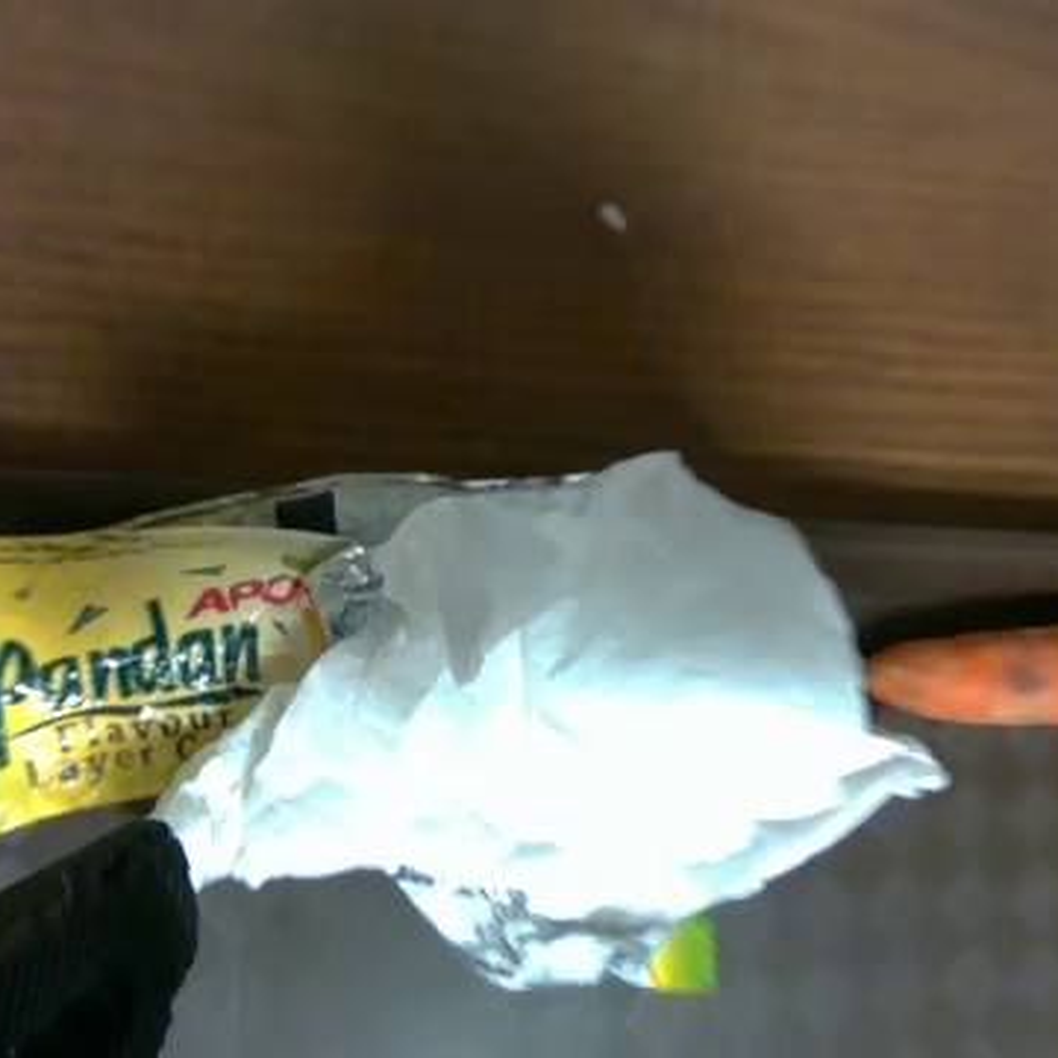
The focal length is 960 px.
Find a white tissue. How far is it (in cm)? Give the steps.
Location: (577, 745)
Edges: (337, 872), (811, 561)
Size in the image = √((811 − 337)² + (872 − 561)²) = 567 px
Actual size ≈ 9.1 cm
Depth = focal length × actual size ÷ size in the image = 960 × 9.1 ÷ 567 = 15.4 cm
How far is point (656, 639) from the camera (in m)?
0.147
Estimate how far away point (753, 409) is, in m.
0.210
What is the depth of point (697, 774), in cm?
15.7
